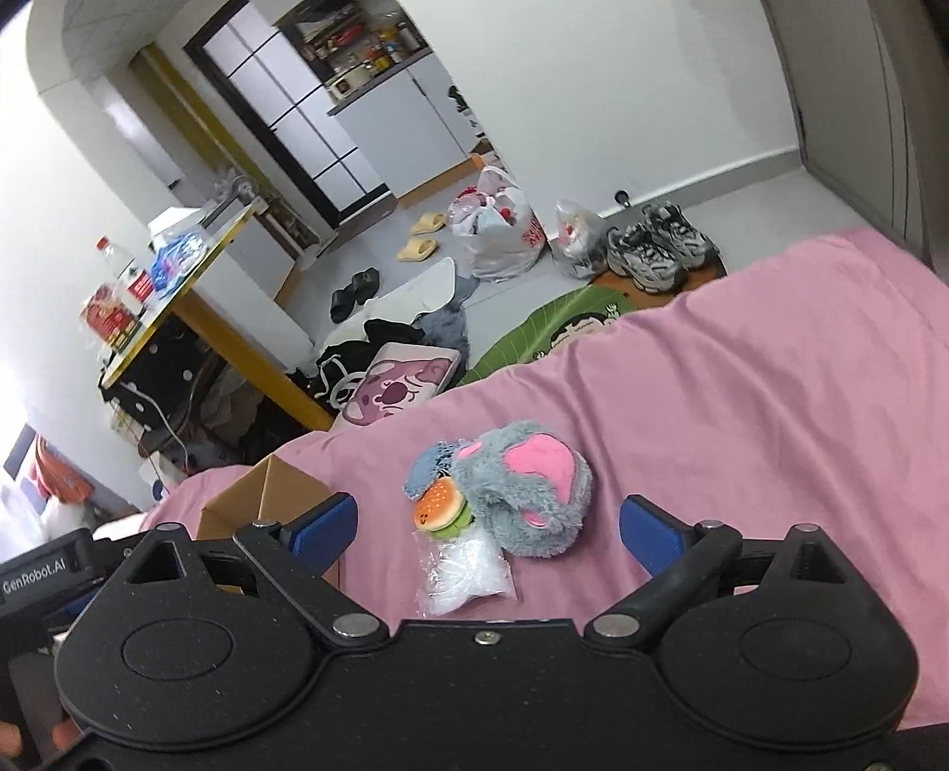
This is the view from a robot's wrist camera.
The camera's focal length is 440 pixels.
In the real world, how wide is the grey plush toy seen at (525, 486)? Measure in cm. approx. 9.1 centimetres
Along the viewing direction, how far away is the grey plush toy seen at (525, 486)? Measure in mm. approx. 254 millimetres
